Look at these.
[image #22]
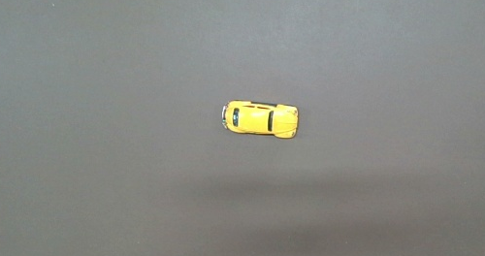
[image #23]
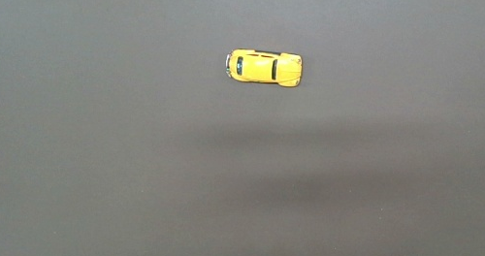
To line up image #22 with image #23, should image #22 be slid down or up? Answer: Up
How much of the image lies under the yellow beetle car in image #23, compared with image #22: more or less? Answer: More
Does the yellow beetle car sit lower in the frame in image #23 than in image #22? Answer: No
